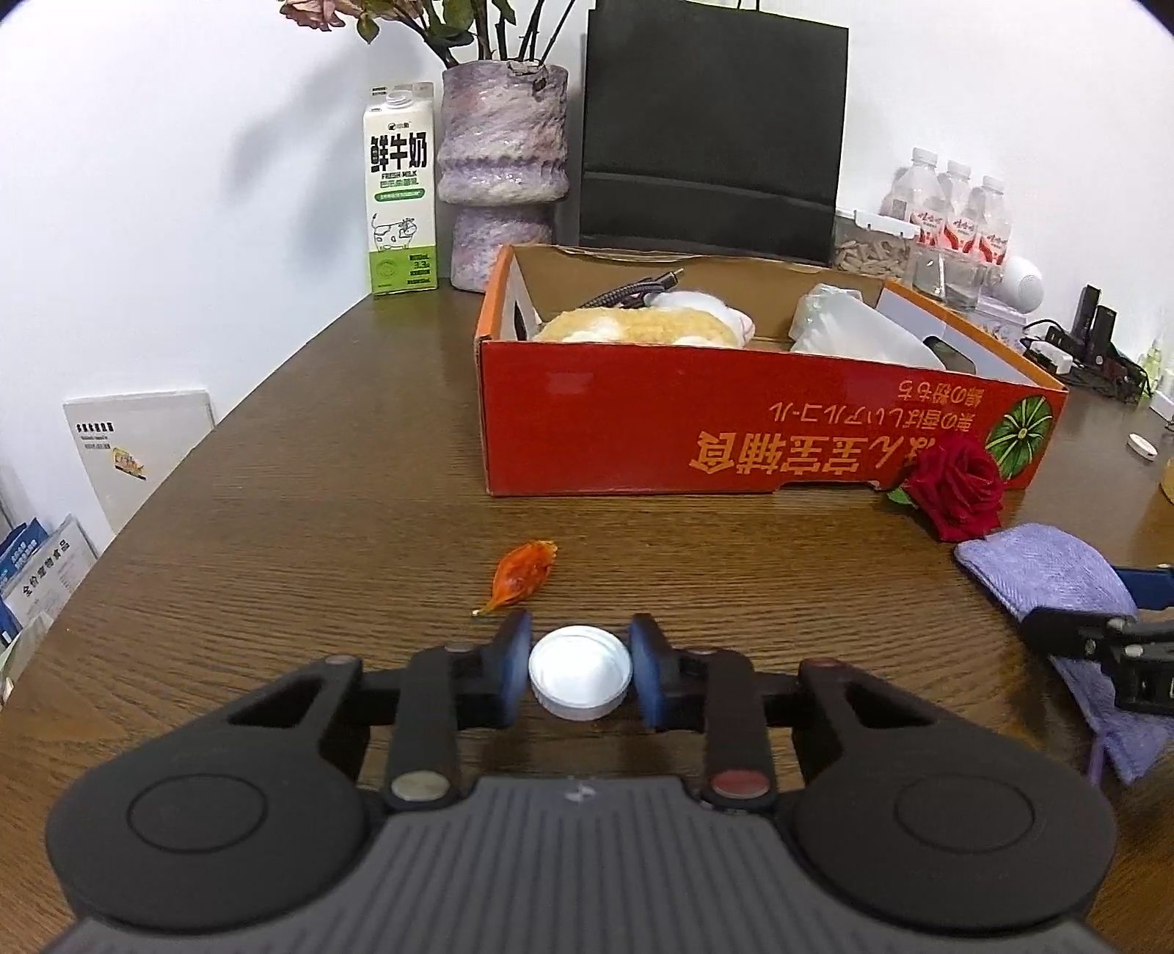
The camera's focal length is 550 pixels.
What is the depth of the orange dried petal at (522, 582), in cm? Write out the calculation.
Physical size ≈ 1.7 cm
Edge pixels: (495, 569), (537, 590)
Size in pixels = √((537 − 495)² + (590 − 569)²) = 47 px
Distance from the camera = focal length × physical size / size in pixels = 550 × 1.7 / 47 = 19.9 cm
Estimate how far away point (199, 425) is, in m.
0.735
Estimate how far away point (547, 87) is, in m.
0.415
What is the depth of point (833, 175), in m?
0.436
